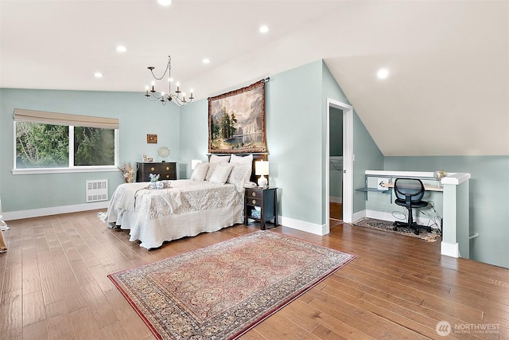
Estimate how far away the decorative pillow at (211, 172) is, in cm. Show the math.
Opposite edges: (215, 163), (205, 180)
True span ≈ 39.9 cm
Span in the image = √((215 − 205)² + (180 − 163)²) = 20 px
Focal length ≈ 250 px
Depth = focal length × true span / span in the image = 250 × 39.9 / 20 = 498.8 cm
